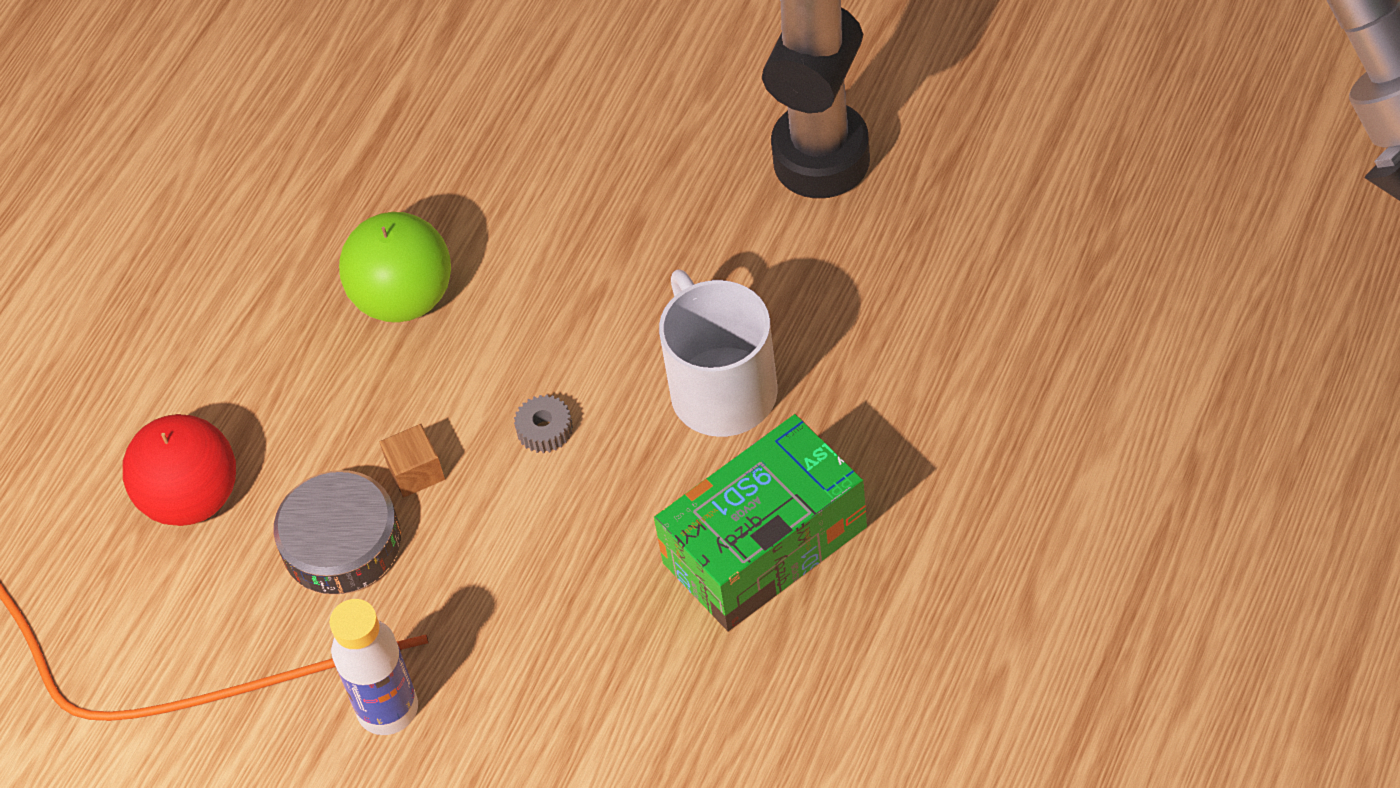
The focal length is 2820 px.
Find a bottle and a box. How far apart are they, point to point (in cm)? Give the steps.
Bottle: at (372, 668), depth ≈ 182.6 cm
Box: at (761, 521), depth ≈ 189.0 cm
Difference in the image plane ≈ 26.9 cm
Depth difference = 189.0 - 182.6 = 6.4 cm
Distance = √(difference in the image plane² + depth difference²) = √(26.9² + 6.4²) = 27.7 cm
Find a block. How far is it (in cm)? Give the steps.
Location: (412, 460)
Edge pixels: (400, 432), (424, 488)
Span in the image = √((424 - 400)² + (488 - 432)²) = 61 px
Real span ≈ 4.3 cm
Depth = focal length × real span / span in the image = 2820 × 4.3 / 61 = 198.8 cm
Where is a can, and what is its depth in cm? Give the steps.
Location: (337, 532)
Edge pixels: (281, 554), (394, 509)
Span in the image = √((394 - 281)² + (554 - 509)²) = 122 px
Real span ≈ 8.4 cm
Depth = focal length × real span / span in the image = 2820 × 8.4 / 122 = 194.2 cm
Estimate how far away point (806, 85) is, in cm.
201.1
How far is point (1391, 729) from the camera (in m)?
1.835
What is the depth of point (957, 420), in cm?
199.6
